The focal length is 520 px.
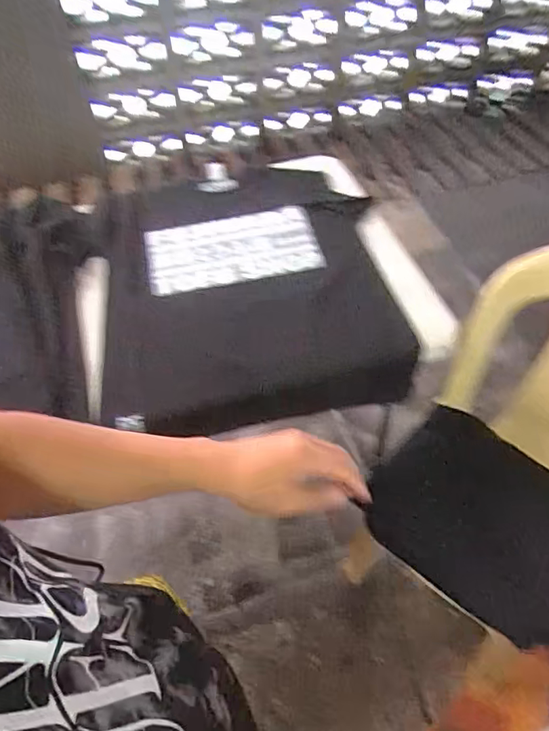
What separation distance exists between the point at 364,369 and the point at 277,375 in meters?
0.15

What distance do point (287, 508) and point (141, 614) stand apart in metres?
0.15

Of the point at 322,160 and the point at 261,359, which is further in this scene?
the point at 322,160

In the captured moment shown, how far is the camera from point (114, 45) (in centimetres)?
228.7

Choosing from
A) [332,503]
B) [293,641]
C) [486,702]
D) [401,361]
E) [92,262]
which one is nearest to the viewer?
[332,503]

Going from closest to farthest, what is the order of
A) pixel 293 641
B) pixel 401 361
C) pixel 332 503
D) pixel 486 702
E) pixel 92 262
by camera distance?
pixel 332 503 < pixel 401 361 < pixel 92 262 < pixel 486 702 < pixel 293 641

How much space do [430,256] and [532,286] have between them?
159.1cm

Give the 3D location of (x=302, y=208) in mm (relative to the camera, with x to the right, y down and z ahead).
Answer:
(59, -327, 1081)

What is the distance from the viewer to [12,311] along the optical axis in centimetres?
94.5

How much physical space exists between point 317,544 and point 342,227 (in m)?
0.85

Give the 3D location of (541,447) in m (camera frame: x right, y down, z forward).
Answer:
(0.559, 0.172, 1.084)

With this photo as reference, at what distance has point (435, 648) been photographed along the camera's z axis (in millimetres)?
1251

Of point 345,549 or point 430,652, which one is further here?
point 345,549

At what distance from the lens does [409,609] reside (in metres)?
1.30

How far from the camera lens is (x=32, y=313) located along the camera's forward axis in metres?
0.95

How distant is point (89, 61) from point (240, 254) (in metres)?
1.98

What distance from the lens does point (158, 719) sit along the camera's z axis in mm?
305

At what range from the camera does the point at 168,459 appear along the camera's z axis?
45.7cm

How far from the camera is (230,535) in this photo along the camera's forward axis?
1.47m

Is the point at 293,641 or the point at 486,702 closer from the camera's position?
the point at 486,702

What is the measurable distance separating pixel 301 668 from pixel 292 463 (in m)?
1.04

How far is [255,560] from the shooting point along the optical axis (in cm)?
142.1

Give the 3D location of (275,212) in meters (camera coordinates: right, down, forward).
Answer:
(0.002, -0.319, 1.082)
